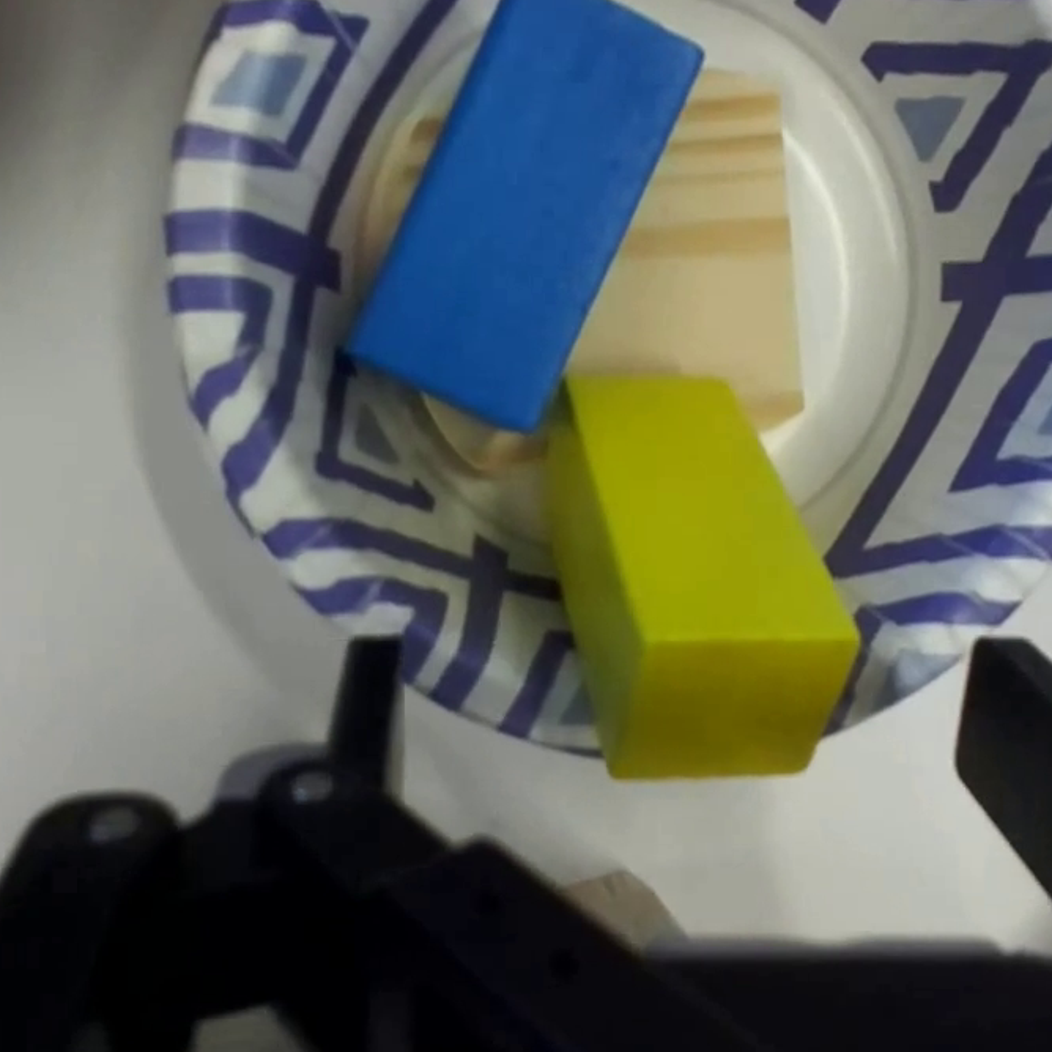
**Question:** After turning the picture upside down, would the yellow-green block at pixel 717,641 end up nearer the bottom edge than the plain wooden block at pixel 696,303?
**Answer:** no

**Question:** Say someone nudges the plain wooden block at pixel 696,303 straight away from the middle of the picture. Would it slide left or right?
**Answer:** right

